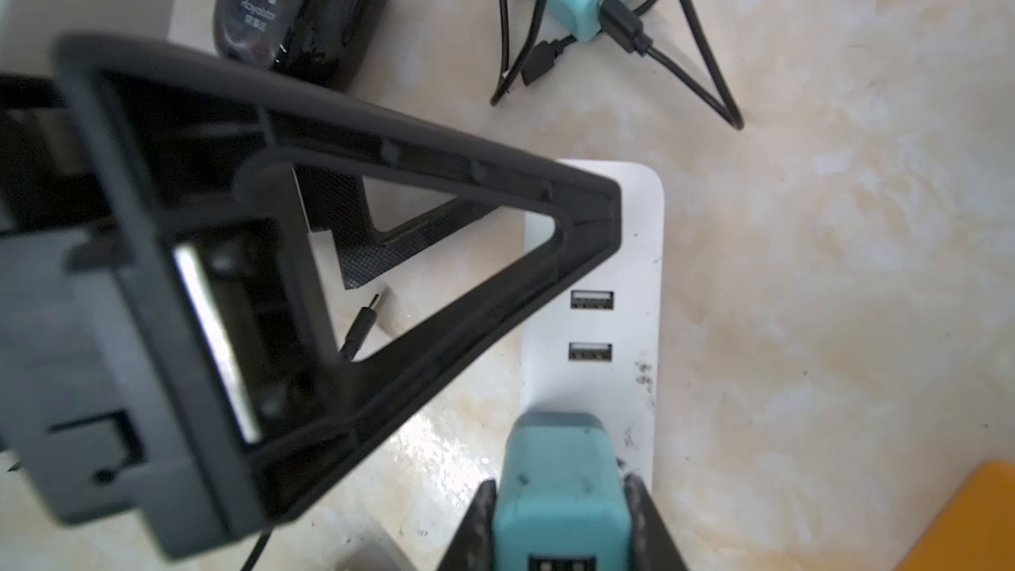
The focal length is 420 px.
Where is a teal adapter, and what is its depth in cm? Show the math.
Position in the image: (563, 519)
Endpoints: (493, 536), (631, 536)
Size in pixels = 631 - 493 = 138 px
Real size ≈ 2.5 cm
Depth = focal length · real size / size in pixels = 420 · 2.5 / 138 = 7.6 cm
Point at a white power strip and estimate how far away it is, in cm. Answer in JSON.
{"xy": [588, 340], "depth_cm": 12.2}
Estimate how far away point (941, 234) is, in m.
0.149
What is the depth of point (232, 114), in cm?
6.2
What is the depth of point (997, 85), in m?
0.148
